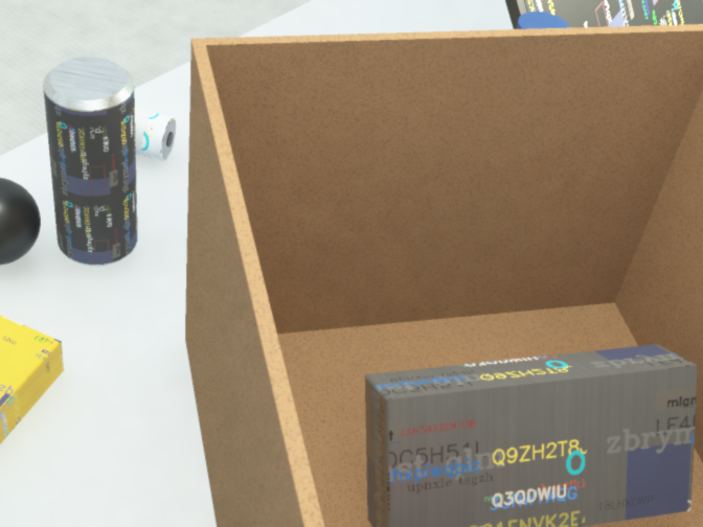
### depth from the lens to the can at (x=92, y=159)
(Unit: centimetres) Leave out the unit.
65.2

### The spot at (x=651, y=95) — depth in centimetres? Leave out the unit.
62.1

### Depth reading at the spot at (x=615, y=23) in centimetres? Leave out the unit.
81.0

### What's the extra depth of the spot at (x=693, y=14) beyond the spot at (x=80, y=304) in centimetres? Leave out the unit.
25.3

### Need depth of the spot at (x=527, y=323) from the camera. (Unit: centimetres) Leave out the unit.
72.5

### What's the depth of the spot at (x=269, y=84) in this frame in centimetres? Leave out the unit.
55.4

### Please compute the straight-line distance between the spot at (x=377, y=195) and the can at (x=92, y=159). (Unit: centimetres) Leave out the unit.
17.4

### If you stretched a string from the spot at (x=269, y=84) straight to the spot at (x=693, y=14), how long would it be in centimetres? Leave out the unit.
53.2

